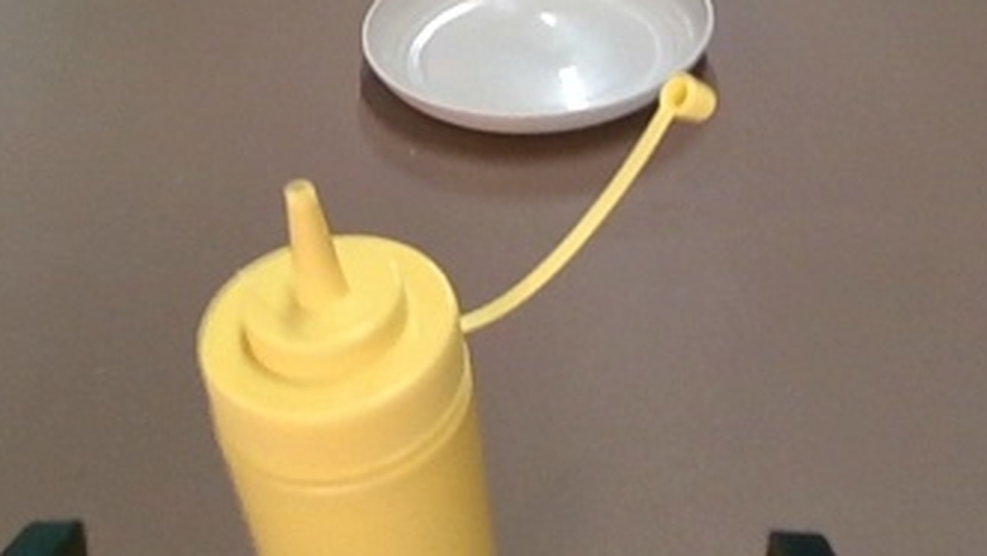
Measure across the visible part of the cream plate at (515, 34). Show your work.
Physical span ≈ 19.5 cm
Edge pixels: (364, 34), (709, 34)
Span in the image = 709 - 364 = 345 px
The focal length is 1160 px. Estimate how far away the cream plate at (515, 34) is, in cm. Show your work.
Distance = focal length × physical span / span in the image = 1160 × 19.5 / 345 = 65.6 cm
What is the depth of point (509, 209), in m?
0.55
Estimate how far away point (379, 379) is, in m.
0.25
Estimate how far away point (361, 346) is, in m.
0.25
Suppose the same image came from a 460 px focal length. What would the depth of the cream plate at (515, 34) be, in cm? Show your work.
Distance = focal length × physical span / span in the image = 460 × 19.5 / 345 = 26.0 cm
